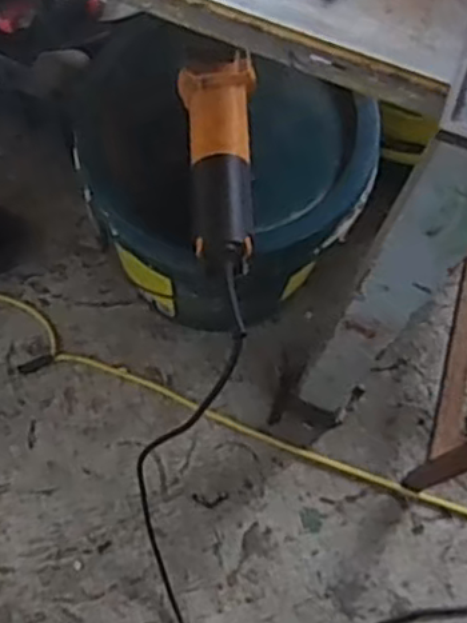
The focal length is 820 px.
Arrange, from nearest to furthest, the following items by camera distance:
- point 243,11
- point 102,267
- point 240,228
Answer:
1. point 243,11
2. point 240,228
3. point 102,267

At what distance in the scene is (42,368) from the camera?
1.07 metres

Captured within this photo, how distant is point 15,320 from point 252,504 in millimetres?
382

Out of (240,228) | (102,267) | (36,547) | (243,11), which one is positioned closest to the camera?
(243,11)

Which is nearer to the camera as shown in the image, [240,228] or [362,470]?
[240,228]

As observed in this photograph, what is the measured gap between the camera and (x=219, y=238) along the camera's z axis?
72.9 cm

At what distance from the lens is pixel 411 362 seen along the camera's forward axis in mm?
1111

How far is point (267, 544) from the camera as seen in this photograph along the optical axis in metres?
1.03

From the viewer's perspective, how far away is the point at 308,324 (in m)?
1.11

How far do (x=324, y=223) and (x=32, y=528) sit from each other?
522 millimetres

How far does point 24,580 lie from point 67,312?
32.7cm

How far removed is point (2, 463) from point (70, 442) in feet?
0.29

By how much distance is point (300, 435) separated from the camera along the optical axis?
107.7 cm

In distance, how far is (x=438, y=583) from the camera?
103.3 centimetres

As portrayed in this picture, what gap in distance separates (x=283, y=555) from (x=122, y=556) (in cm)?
19.0

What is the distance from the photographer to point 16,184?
114.8 centimetres

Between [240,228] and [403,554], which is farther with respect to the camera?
[403,554]

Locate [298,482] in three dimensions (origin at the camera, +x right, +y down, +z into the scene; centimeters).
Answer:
(7.6, 20.4, 105.1)

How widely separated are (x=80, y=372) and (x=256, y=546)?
0.30 m

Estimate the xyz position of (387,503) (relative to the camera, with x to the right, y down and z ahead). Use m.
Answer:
(0.183, 0.227, 1.058)

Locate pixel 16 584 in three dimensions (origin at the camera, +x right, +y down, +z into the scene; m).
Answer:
(-0.255, 0.316, 0.991)

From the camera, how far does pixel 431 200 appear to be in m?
0.50
